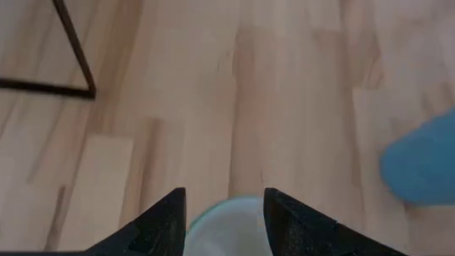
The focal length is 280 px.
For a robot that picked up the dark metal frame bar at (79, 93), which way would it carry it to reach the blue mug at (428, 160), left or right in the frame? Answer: right
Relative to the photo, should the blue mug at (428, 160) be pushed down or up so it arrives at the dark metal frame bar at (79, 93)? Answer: up
